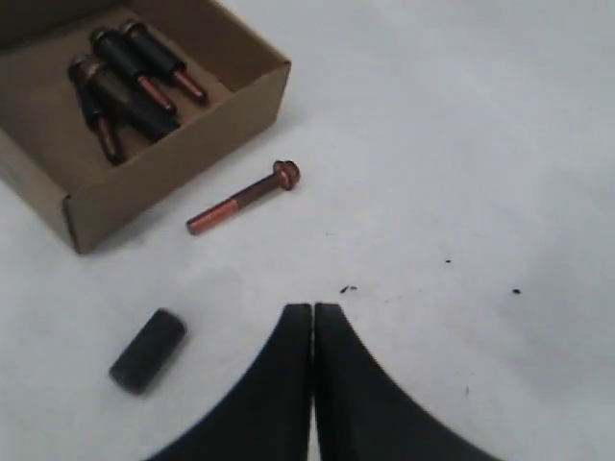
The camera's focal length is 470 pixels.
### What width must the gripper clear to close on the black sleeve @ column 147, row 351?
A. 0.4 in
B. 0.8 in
B

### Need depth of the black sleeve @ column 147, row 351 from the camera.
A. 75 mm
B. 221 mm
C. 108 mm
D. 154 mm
B

